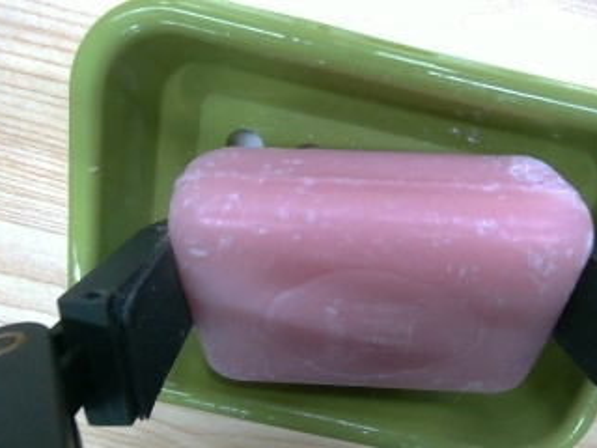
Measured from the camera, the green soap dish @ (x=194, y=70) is 0.093 m away.
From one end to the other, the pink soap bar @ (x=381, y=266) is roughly 0.070 m.
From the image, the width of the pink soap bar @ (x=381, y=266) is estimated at 0.047 m.
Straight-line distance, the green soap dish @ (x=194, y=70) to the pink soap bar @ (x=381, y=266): 0.064 m.
